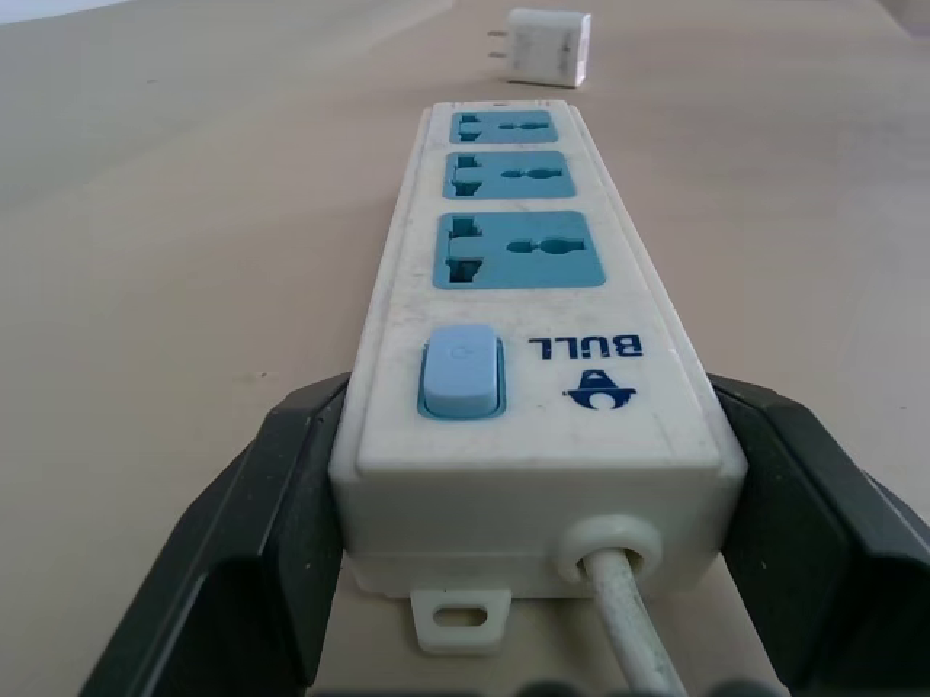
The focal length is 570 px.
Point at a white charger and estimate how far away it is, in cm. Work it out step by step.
Pixel: (547, 39)
Edges: (508, 43), (588, 50)
Size in the image = √((588 - 508)² + (50 - 43)²) = 80 px
Physical size ≈ 4.5 cm
Depth = focal length × physical size / size in the image = 570 × 4.5 / 80 = 32.1 cm
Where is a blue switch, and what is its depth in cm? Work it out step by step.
Pixel: (462, 363)
Edges: (423, 372), (502, 372)
Size in the image = 502 - 423 = 79 px
Physical size ≈ 1.1 cm
Depth = focal length × physical size / size in the image = 570 × 1.1 / 79 = 7.9 cm
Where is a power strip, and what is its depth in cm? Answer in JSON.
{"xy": [534, 424], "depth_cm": 7.8}
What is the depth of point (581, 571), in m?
0.083
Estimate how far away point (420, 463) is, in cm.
7.4
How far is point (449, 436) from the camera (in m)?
0.077
